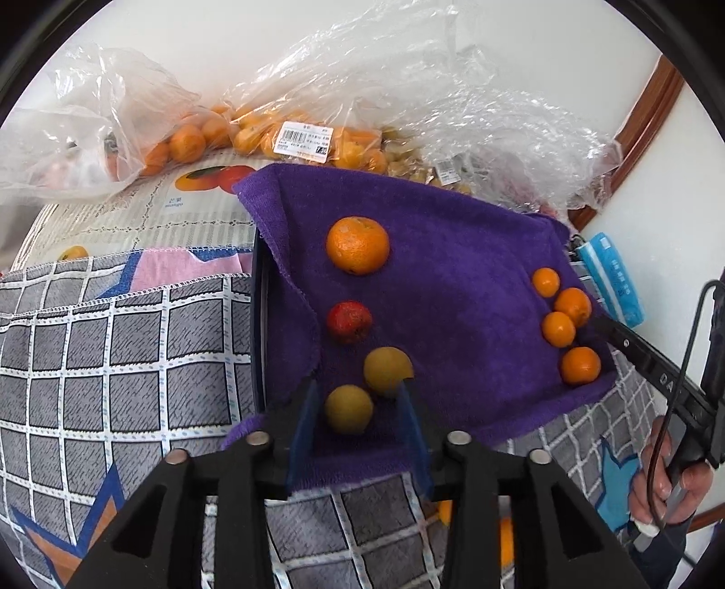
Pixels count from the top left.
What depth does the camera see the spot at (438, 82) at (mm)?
About 223 mm

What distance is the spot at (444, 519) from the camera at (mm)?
About 119 mm

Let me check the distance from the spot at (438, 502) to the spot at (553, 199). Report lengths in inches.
About 19.2 in

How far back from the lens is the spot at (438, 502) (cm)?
About 12.9 cm

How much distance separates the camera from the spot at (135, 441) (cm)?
About 9.9 cm

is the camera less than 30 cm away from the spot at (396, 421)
Yep

